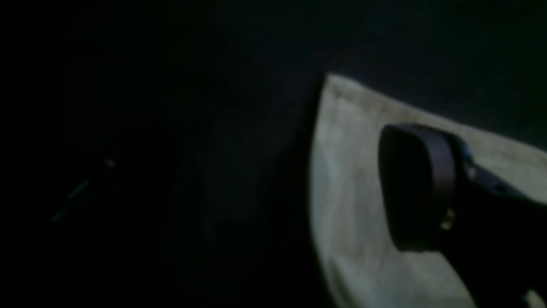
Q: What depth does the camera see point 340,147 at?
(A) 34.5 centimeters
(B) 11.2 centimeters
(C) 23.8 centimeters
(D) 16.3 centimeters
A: (D)
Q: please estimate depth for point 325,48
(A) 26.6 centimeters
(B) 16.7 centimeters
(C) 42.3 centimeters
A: (B)
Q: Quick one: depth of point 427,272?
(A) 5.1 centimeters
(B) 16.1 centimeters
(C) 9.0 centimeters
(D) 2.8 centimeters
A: (B)
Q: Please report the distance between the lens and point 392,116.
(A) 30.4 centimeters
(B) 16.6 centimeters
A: (B)
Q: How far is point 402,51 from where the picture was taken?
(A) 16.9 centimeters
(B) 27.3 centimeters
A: (A)
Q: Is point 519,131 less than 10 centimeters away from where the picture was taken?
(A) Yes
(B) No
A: (B)
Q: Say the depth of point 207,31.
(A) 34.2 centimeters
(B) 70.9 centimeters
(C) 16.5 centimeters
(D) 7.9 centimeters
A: (C)
